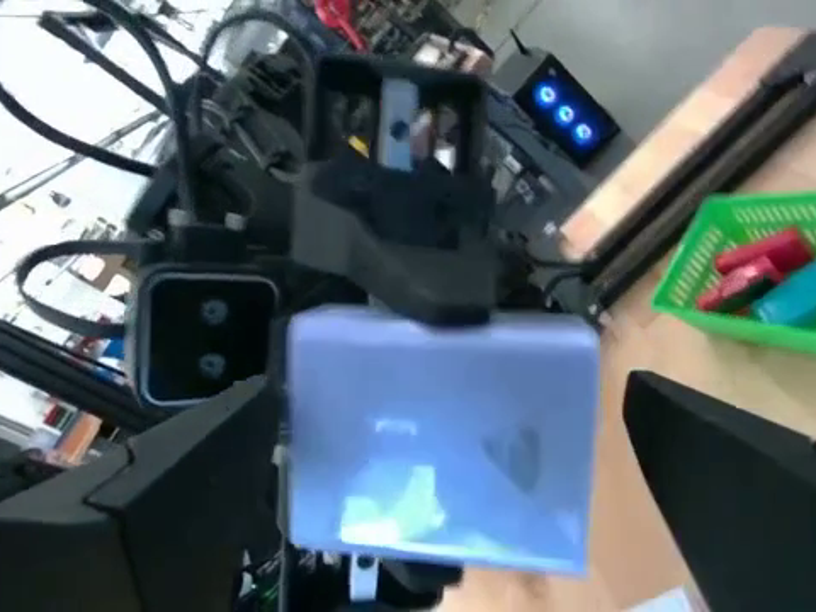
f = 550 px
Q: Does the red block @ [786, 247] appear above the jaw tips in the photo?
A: yes
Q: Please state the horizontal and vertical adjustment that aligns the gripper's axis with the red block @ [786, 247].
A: right 27.4 centimetres; down 4.9 centimetres
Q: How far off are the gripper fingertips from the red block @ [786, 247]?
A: 41.4 centimetres
